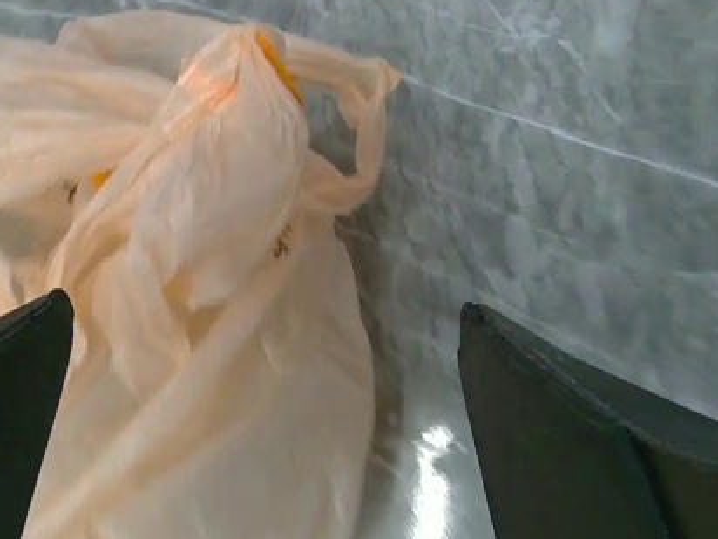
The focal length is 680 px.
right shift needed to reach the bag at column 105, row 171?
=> No.
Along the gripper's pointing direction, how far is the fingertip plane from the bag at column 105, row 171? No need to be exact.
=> 75 mm.
